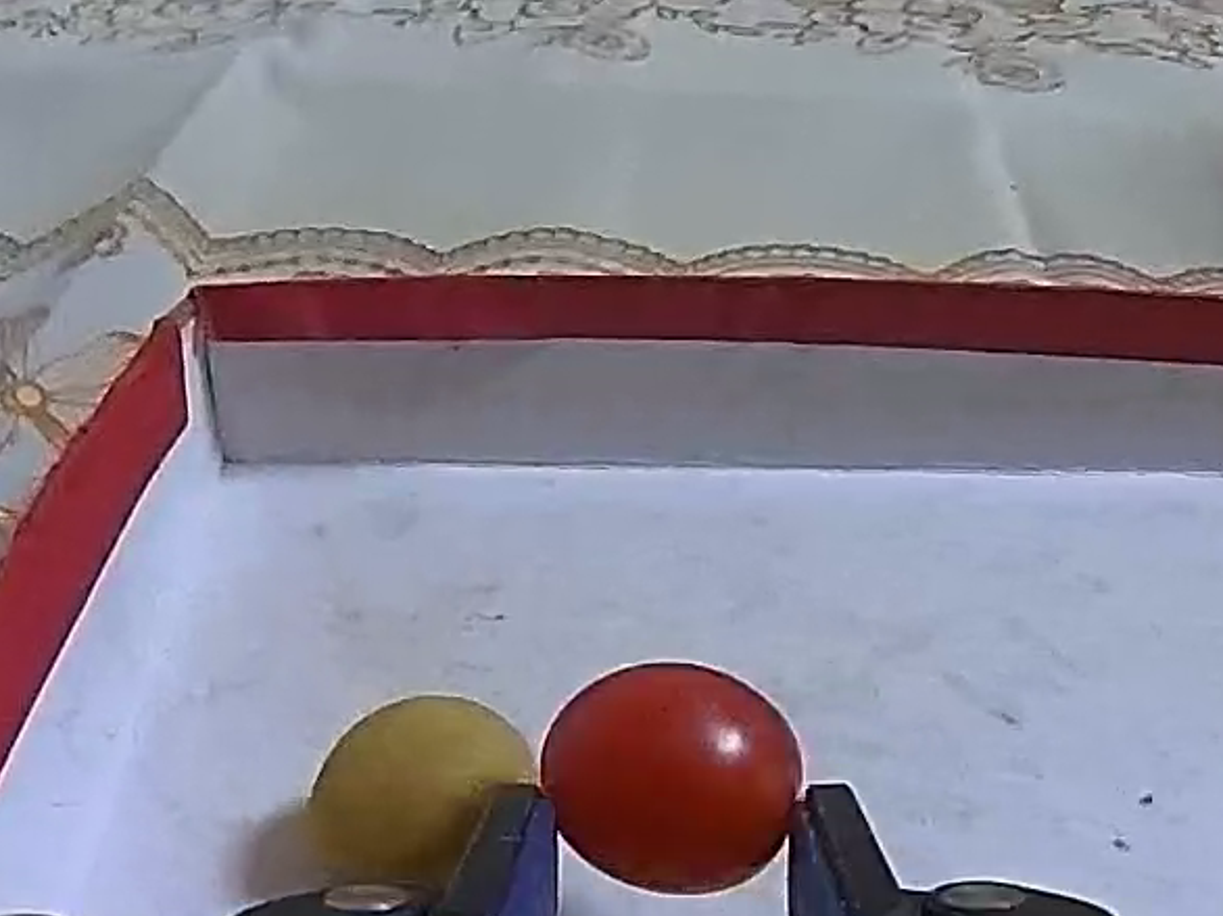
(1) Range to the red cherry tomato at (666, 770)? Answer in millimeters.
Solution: 153 millimeters
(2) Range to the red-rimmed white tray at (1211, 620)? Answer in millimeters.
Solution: 239 millimeters
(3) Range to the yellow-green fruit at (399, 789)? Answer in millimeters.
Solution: 181 millimeters
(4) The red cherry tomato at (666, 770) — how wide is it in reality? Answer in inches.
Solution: 1.0 inches
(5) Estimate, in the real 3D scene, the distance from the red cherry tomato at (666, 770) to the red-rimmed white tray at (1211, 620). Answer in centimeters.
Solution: 12.3 centimeters
